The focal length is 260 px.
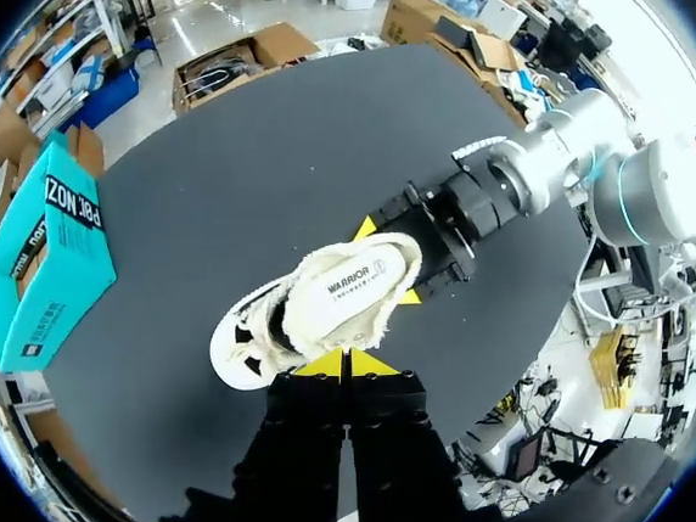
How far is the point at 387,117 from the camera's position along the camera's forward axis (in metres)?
0.382

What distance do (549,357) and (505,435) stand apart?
0.789 metres

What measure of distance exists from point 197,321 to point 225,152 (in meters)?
0.242

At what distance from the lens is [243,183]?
0.319 meters

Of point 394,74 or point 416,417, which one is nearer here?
point 416,417

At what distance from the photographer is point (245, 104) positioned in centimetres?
35.1

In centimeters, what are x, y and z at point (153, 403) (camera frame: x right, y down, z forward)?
(-26.5, 19.7, 23.6)

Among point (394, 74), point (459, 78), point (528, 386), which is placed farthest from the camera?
point (528, 386)

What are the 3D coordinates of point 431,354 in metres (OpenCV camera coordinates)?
(0.108, 0.122, 0.306)

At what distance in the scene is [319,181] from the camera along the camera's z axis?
33.4 cm

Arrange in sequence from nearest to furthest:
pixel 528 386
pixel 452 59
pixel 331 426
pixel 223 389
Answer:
pixel 331 426
pixel 223 389
pixel 452 59
pixel 528 386

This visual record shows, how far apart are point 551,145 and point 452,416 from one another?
1.178ft

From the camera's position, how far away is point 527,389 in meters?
1.088

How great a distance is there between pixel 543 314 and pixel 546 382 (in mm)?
1357

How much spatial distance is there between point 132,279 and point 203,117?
0.285 m

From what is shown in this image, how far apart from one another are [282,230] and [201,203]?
4.95 inches

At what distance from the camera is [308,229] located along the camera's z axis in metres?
0.318

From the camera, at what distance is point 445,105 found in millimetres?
417

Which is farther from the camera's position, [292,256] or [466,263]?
[292,256]

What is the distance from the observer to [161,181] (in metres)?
0.302

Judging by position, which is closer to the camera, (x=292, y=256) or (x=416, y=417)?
(x=416, y=417)

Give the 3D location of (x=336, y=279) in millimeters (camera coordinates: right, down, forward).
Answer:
(-13, 20, 286)

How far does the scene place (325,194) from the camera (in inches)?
13.04
